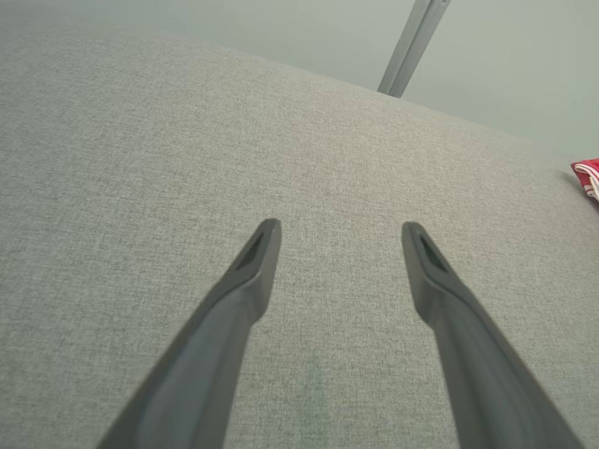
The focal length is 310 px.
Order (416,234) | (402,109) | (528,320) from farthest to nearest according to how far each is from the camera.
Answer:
(402,109) → (528,320) → (416,234)

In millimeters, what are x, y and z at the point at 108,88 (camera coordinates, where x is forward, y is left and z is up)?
(245, 147, 105)

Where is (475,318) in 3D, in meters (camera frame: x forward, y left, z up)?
(0.069, -0.042, -0.022)

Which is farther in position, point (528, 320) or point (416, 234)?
point (528, 320)

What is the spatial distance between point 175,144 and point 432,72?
0.656m

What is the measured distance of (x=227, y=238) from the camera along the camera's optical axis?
18.5 cm

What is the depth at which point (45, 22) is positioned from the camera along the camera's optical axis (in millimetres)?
294

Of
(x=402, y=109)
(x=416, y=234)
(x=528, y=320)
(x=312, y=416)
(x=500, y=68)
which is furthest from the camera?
(x=500, y=68)

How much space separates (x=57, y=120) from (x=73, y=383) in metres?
0.170

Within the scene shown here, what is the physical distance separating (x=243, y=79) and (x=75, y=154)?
0.564 ft

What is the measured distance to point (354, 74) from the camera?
0.671 meters

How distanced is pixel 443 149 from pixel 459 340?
29.5cm

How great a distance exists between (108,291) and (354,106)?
284 millimetres

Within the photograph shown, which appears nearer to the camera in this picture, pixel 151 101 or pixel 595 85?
pixel 151 101

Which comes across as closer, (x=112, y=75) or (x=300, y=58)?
(x=112, y=75)

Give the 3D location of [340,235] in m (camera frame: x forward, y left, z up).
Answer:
(0.205, -0.028, -0.008)

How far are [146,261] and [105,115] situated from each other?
0.414 feet

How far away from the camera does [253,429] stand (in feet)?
0.447

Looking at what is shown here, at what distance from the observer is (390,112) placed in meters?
0.347

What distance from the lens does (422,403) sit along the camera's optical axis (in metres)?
0.155

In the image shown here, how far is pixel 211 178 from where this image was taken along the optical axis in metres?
0.210

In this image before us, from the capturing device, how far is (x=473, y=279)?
207mm

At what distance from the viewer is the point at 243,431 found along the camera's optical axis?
5.33 inches
